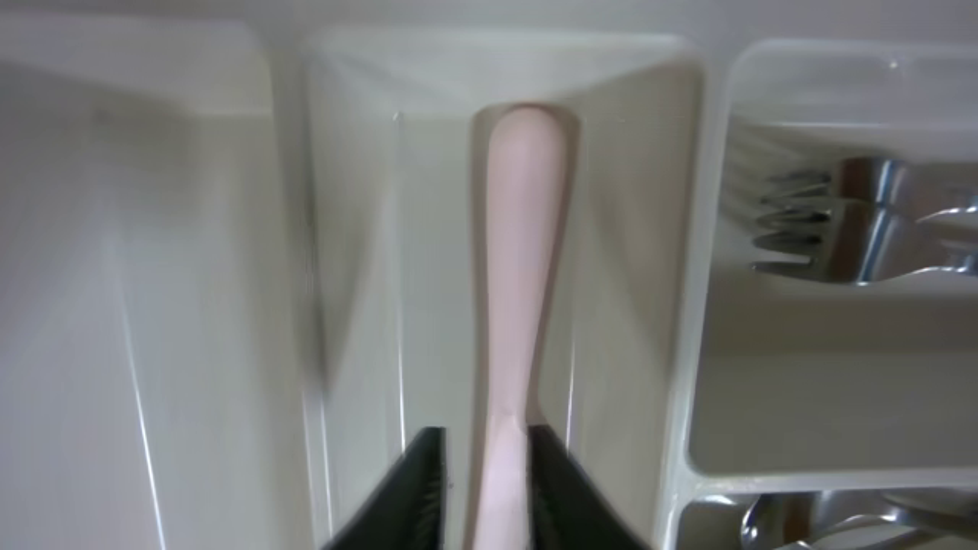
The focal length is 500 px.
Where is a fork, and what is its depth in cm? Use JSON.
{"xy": [864, 245], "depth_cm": 14.5}
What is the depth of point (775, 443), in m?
0.129
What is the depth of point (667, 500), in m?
0.120
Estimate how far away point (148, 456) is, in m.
0.158
